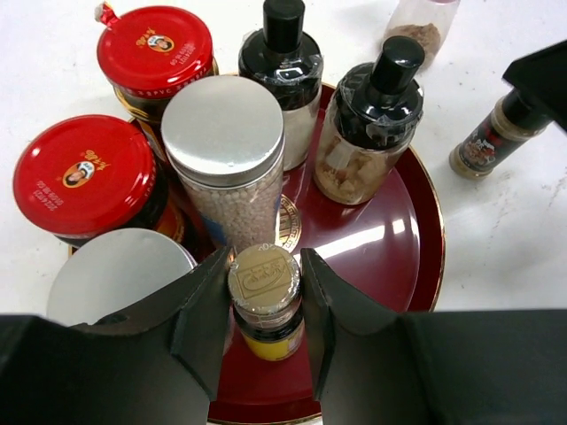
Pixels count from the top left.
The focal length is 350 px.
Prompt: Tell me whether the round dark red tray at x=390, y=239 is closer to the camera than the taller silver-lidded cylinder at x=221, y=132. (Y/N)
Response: N

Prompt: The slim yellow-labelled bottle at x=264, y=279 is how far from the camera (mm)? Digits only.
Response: 125

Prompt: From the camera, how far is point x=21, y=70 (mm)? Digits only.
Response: 359

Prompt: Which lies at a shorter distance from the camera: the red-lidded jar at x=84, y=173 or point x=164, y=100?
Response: red-lidded jar at x=84, y=173

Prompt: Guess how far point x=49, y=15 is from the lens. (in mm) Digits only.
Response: 389

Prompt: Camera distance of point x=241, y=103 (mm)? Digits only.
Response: 165

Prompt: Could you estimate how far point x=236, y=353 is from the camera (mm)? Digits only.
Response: 264

